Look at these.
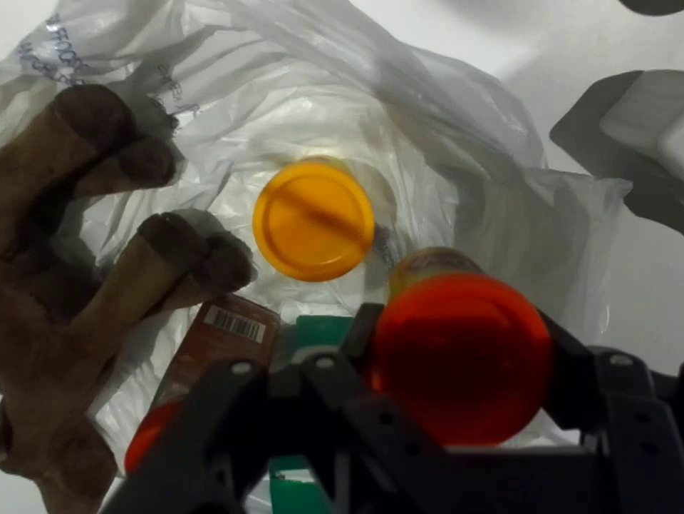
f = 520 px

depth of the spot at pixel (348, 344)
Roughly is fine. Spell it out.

Fourteen centimetres

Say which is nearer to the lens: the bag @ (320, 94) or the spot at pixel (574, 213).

The spot at pixel (574, 213)

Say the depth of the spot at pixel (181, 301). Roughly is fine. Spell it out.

Twenty-six centimetres

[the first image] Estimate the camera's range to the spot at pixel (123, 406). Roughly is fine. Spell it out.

Thirty centimetres

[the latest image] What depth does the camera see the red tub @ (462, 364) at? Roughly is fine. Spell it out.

Fourteen centimetres

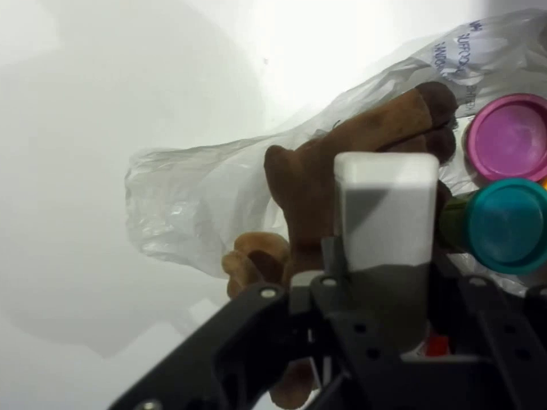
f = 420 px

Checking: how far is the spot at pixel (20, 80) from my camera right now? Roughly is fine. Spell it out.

Thirty-five centimetres

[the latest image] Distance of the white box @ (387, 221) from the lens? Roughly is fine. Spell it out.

Fourteen centimetres

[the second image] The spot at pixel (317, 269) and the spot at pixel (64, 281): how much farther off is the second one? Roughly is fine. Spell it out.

Twelve centimetres

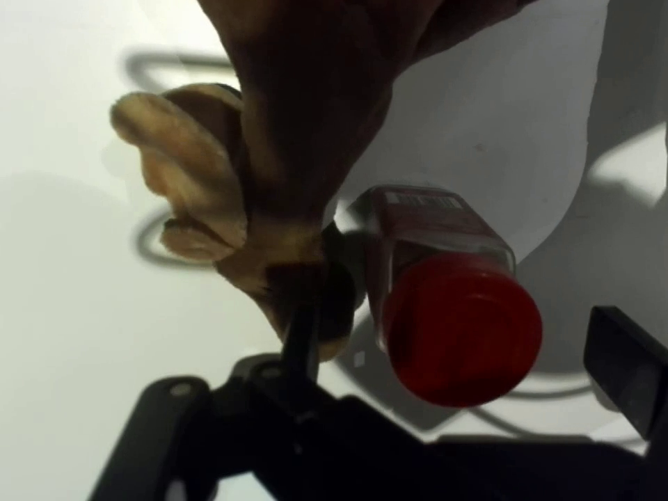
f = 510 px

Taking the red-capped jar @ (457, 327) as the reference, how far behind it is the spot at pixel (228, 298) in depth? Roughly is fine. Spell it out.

Twelve centimetres

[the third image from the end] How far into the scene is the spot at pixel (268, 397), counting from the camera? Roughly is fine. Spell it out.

Twelve centimetres

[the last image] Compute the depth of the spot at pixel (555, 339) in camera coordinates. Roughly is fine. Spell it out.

Twenty-six centimetres

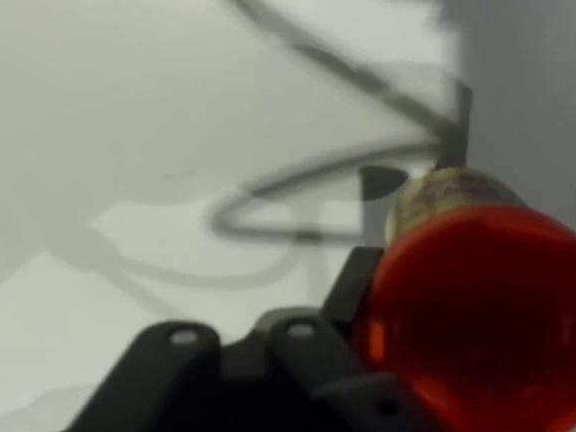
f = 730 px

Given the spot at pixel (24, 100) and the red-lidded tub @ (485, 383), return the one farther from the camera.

The spot at pixel (24, 100)

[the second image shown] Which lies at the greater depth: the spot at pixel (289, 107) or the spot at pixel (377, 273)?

The spot at pixel (289, 107)

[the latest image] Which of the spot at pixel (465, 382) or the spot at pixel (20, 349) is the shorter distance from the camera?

The spot at pixel (465, 382)

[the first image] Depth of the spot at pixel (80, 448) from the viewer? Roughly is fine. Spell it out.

Twenty-nine centimetres

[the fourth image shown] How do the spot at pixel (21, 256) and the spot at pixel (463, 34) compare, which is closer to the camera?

The spot at pixel (463, 34)

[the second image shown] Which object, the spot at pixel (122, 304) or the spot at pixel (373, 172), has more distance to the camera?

The spot at pixel (122, 304)

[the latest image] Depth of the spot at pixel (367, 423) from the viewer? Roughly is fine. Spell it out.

Nine centimetres

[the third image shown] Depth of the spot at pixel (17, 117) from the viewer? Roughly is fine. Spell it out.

Twenty-two centimetres

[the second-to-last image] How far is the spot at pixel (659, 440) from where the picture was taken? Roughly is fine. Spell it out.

Eight centimetres

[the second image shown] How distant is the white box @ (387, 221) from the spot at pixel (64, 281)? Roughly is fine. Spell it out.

Thirty-three centimetres

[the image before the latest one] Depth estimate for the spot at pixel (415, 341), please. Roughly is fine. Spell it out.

Fourteen centimetres

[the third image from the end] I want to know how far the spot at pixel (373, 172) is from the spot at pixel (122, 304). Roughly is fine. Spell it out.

Thirty centimetres

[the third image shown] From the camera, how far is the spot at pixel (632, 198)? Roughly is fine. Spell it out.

Twenty-four centimetres

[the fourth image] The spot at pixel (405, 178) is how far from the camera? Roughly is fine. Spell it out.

Twenty-five centimetres

